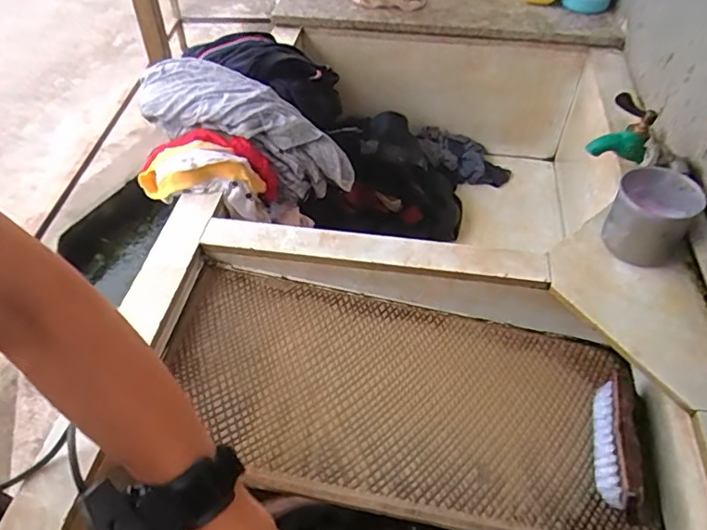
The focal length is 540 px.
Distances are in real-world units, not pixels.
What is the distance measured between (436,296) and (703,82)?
37.7 centimetres

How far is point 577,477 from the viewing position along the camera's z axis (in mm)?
475

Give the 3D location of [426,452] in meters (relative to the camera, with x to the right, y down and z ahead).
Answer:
(0.064, 0.165, 0.473)

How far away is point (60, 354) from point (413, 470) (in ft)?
0.969

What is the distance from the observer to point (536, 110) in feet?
3.090

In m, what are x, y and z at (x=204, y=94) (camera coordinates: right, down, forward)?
(-0.168, -0.192, 0.603)

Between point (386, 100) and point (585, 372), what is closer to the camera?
point (585, 372)

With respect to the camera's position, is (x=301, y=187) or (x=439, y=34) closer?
(x=301, y=187)

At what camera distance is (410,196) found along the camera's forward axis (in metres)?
0.841

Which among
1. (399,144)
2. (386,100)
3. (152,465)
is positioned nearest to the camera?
(152,465)

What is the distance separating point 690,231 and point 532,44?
18.75 inches

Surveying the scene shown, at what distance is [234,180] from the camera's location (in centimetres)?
59.9

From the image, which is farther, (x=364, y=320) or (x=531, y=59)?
(x=531, y=59)

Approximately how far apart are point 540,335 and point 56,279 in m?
0.457

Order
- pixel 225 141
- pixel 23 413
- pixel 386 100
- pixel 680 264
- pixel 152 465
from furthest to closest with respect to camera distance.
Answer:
pixel 23 413, pixel 386 100, pixel 225 141, pixel 680 264, pixel 152 465

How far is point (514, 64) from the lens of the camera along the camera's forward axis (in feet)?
2.911

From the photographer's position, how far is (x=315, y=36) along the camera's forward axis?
84.0 cm

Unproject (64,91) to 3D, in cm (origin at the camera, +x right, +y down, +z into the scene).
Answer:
(-121.9, -73.2, 225.3)

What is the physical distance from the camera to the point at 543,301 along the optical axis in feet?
1.763

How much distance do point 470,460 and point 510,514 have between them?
0.169ft

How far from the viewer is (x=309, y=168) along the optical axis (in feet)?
2.138

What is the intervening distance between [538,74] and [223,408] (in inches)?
29.40

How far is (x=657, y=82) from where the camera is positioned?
2.439 feet
